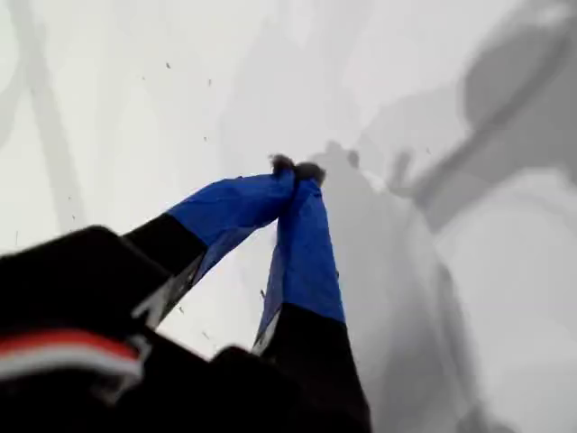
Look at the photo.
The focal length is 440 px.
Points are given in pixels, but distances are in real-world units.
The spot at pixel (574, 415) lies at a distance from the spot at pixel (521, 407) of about 17 mm.
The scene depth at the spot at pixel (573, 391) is 152 mm.
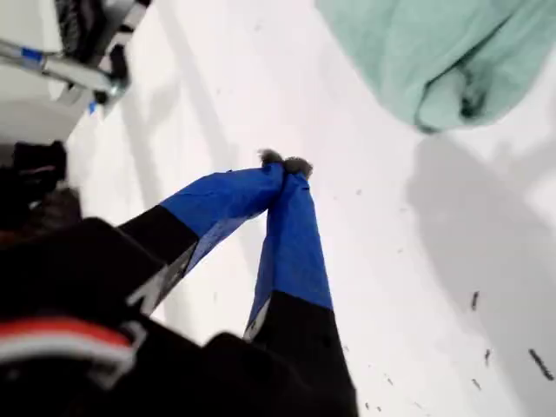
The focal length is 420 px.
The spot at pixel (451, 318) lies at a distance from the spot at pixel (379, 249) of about 70 mm.
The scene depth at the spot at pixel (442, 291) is 283 mm.
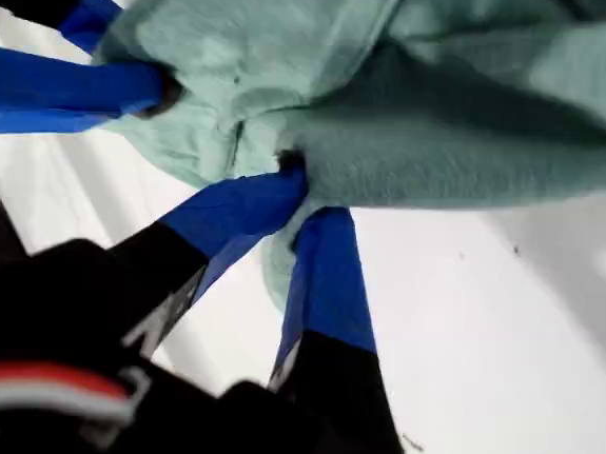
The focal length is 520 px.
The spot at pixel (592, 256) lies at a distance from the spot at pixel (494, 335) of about 60 mm.
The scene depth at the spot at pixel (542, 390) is 230 mm.
